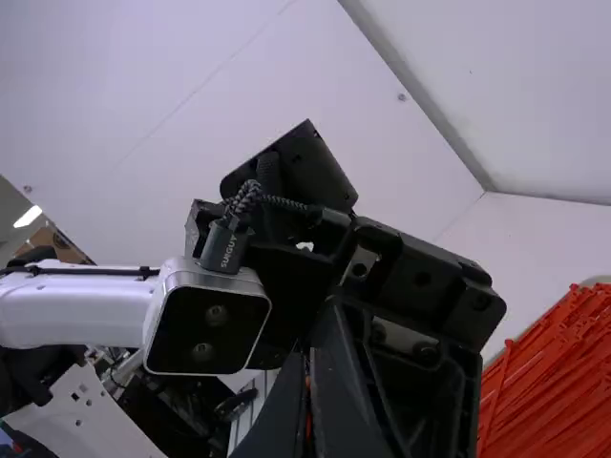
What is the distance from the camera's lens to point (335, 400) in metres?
0.07

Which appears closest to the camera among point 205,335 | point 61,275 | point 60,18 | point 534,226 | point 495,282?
point 205,335

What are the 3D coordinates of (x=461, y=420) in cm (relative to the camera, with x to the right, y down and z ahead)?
(5.1, 6.1, 12.2)

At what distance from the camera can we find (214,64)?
0.77m

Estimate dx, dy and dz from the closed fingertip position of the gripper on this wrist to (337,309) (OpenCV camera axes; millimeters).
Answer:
(10, -8, 37)

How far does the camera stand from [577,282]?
0.50 metres

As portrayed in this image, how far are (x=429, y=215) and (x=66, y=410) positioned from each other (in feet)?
2.52

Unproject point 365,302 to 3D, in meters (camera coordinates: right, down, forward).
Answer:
(0.022, 0.026, 0.142)

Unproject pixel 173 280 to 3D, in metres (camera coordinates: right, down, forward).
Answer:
(-0.047, 0.017, 0.133)

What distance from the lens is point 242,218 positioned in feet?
0.45

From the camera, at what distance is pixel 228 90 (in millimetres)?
784

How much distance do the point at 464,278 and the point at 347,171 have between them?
70.7 cm

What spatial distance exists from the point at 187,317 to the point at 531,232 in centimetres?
68.4

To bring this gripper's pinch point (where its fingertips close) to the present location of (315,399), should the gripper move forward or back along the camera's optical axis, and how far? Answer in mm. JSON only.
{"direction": "back", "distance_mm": 26}

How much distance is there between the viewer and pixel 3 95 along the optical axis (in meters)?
0.74

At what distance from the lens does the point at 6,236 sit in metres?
2.65

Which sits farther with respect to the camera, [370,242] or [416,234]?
[416,234]

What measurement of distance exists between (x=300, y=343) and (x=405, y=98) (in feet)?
2.55

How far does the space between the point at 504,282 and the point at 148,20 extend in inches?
32.63

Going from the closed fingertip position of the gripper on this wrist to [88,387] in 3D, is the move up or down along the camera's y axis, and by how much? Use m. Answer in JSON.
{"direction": "down", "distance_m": 0.116}

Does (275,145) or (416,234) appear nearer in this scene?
(275,145)

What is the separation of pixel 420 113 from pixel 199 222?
79.1 cm

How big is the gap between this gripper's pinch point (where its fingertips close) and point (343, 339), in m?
0.03

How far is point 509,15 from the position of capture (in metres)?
0.52

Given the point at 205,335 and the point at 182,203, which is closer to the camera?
the point at 205,335

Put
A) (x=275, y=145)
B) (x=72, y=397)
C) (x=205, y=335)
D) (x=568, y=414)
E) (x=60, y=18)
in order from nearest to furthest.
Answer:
(x=205, y=335), (x=275, y=145), (x=72, y=397), (x=568, y=414), (x=60, y=18)

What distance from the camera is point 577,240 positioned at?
56.3cm
